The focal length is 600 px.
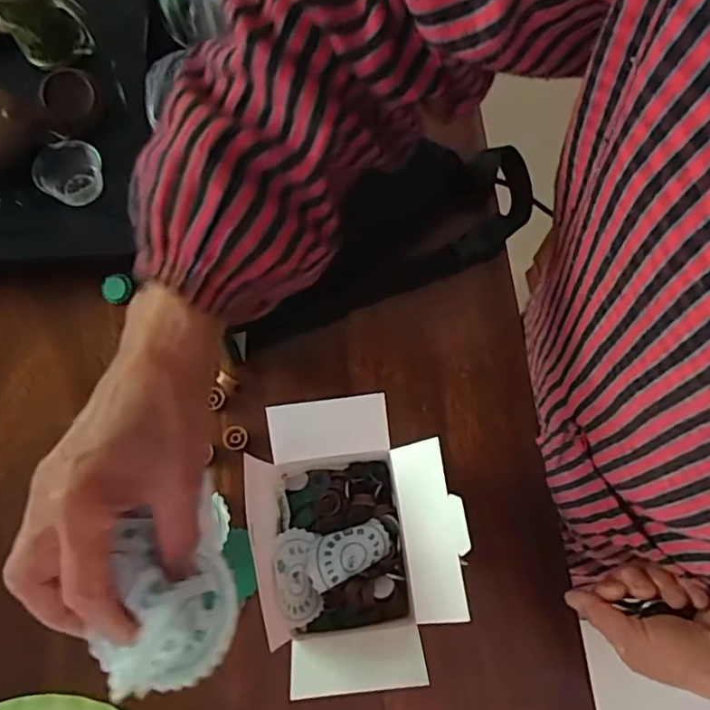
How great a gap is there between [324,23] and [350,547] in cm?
36.1

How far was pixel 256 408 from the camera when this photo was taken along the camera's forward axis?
548 millimetres

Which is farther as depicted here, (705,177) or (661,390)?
(661,390)

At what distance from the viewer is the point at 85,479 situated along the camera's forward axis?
0.249 meters

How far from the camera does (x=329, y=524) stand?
49.5 centimetres

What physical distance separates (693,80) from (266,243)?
173 mm

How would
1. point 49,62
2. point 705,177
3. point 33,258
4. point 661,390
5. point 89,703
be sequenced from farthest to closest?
point 49,62 > point 33,258 > point 89,703 > point 661,390 > point 705,177

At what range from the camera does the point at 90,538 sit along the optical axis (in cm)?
25.1

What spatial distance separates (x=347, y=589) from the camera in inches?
18.72

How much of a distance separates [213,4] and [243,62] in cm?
44.3

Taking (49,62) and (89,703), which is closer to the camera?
(89,703)

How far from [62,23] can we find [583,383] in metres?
0.582

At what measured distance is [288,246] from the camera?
28.4 cm

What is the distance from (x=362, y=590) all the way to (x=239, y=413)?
7.34 inches

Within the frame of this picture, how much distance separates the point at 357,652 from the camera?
406 millimetres

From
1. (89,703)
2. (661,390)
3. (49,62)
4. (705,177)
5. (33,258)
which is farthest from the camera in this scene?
(49,62)

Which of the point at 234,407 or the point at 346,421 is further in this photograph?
the point at 234,407

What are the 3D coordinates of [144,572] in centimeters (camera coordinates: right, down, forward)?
(-9.6, 10.0, 27.5)

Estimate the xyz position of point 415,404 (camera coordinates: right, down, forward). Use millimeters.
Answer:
(57, 47, 561)

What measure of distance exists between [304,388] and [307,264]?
0.907 ft

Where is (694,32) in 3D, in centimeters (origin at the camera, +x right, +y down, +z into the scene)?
(9.8, -9.3, 17.5)

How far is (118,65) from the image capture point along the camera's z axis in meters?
0.634

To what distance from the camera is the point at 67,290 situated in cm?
57.8
